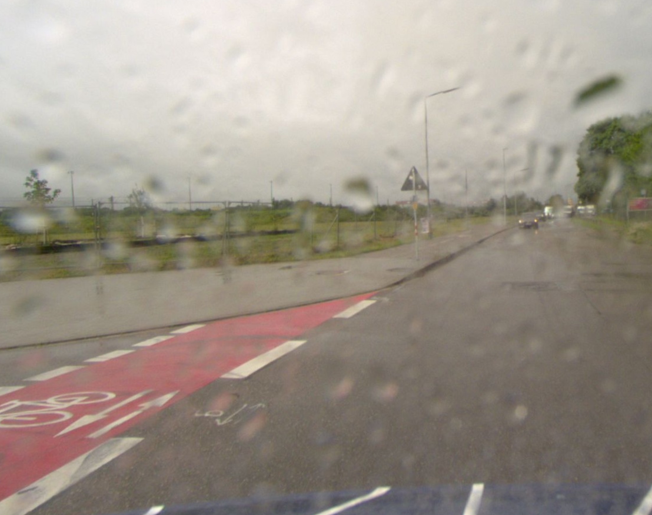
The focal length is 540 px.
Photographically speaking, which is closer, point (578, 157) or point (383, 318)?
point (383, 318)

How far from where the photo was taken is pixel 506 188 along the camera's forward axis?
185ft

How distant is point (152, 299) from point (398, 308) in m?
5.46

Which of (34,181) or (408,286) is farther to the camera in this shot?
(34,181)

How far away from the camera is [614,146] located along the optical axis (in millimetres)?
61268

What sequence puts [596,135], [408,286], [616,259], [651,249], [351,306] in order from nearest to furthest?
[351,306]
[408,286]
[616,259]
[651,249]
[596,135]

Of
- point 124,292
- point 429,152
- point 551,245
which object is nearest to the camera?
point 124,292

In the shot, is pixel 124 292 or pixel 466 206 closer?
pixel 124 292

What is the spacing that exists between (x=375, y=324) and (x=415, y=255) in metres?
11.2

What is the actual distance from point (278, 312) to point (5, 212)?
36.0 feet

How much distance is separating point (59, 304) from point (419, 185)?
9.06 meters

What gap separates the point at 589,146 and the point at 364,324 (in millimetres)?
67030

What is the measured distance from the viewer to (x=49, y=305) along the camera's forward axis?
12711mm

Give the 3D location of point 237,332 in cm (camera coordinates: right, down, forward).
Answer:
(-114, 110, 883)

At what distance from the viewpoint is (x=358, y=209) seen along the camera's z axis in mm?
27413

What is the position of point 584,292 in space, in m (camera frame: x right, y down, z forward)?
(5.08, 0.74, 9.66)

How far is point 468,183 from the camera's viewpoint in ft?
151

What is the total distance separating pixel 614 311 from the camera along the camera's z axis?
7.60 meters

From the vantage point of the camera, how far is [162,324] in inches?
377

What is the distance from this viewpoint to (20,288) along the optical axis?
16.2 meters

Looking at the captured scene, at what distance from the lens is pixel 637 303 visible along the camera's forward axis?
8.05 m

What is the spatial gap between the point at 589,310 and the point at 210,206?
1326 cm

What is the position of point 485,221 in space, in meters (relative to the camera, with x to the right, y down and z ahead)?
(23.39, -5.10, 74.24)
